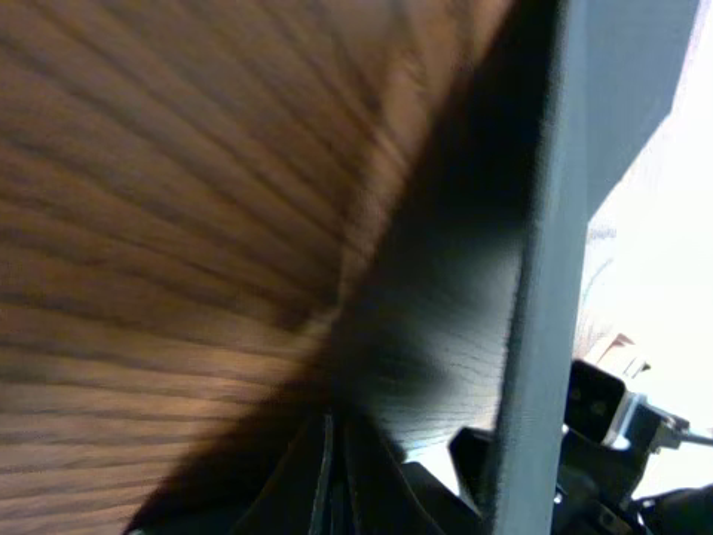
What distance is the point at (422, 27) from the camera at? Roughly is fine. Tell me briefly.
About 0.09 meters.
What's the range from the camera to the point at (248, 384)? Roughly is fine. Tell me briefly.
The depth is 0.11 meters.
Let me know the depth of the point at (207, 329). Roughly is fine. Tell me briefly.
Somewhere near 0.09 meters.
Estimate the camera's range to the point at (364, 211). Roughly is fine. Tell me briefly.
About 0.11 meters.
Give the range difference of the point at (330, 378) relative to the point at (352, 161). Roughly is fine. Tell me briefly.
Looks like 0.05 meters.
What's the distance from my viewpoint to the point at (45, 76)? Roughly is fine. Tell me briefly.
It's roughly 0.05 meters from the lens.
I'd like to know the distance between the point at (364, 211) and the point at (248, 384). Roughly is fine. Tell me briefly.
About 0.05 meters, straight-line.
